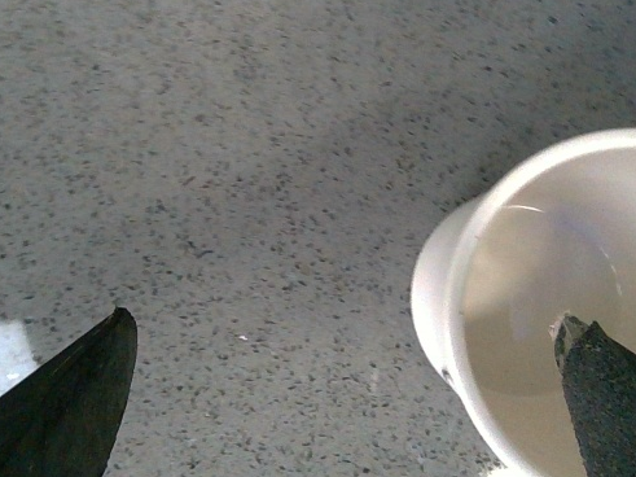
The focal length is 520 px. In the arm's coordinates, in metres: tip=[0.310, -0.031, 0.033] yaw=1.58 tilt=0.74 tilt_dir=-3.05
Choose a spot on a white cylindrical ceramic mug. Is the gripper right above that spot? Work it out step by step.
White cylindrical ceramic mug: pixel (593, 232)
Spot straight below the gripper: (332, 330)
Offset right in the image: about 0.100 m
Offset up in the image: about 0.038 m
Image right, in the arm's axes = (cos(yaw), sin(yaw)) = (cos(1.58), sin(1.58)) = (-0.009, 1.000)
Image up, in the arm's axes = (-sin(yaw), cos(yaw)) = (-1.000, -0.009)
Move = offset right * image right + offset up * image up = 0.100 * (-0.009, 1.000) + 0.038 * (-1.000, -0.009) = (-0.039, 0.100) m
New position = tip + move = (0.310, -0.031) + (-0.039, 0.100) = (0.271, 0.069) m
Distance to move = sqrt((-0.039)^2 + 0.100^2) = 0.107 m
Lined up (within 0.02 m)? 0.107 >= 0.02, so no
